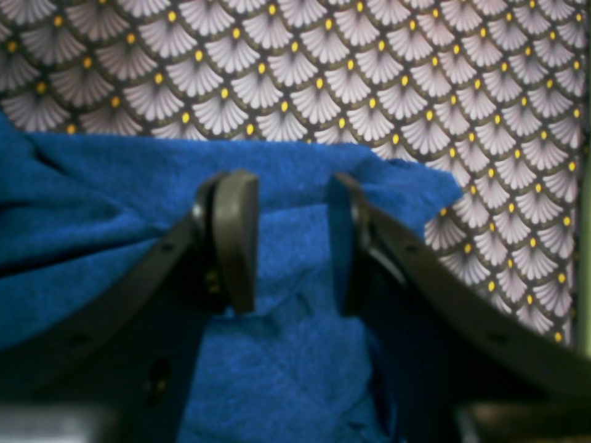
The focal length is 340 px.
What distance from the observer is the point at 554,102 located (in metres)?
0.248

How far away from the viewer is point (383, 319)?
0.282 ft

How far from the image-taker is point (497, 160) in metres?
0.236

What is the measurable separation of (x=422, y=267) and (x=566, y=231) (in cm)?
23.5

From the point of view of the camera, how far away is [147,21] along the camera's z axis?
0.639ft

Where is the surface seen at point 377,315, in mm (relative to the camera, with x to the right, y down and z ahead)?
(22, 25, 89)

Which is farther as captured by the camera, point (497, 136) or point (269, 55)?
point (497, 136)

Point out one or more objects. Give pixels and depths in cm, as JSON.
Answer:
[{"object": "T-shirt", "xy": [51, 245], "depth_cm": 15.2}, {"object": "patterned cloth", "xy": [328, 74], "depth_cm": 21.4}]

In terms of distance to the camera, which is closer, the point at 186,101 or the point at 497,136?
the point at 186,101

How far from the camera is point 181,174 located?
0.189 m

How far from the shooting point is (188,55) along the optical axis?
198mm

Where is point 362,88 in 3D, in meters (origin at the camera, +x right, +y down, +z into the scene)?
(0.043, -0.086, 0.218)

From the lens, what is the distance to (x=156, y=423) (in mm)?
69

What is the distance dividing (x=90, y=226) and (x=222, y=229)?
0.108m

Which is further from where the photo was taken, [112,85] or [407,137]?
[407,137]

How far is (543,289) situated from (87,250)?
0.282 m

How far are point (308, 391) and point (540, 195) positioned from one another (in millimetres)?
209

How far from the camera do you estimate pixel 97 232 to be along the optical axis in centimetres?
15.7
